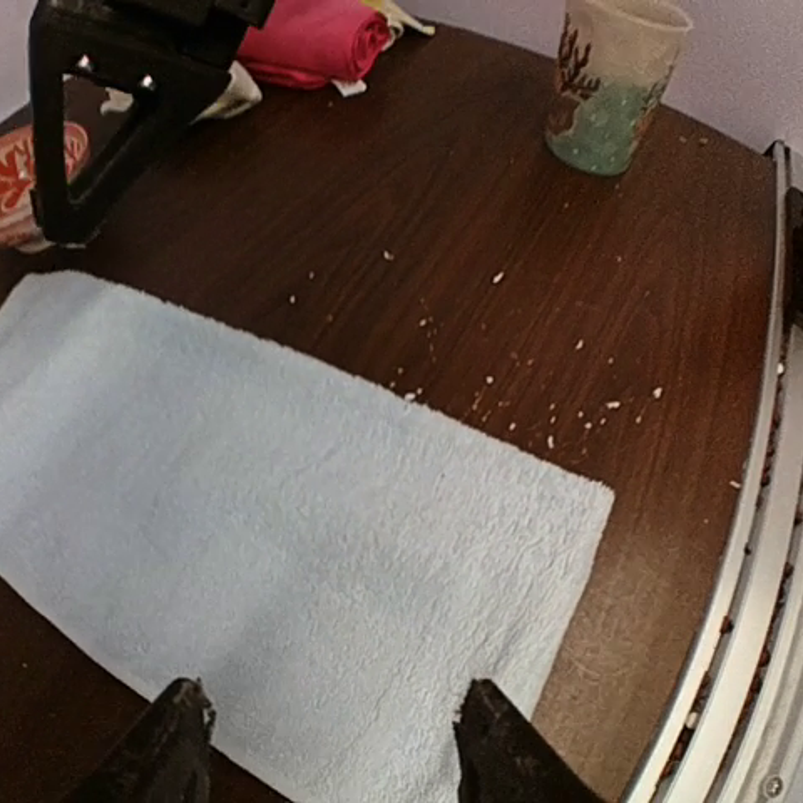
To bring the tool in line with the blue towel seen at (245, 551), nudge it left.
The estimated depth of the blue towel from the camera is twenty-three centimetres.
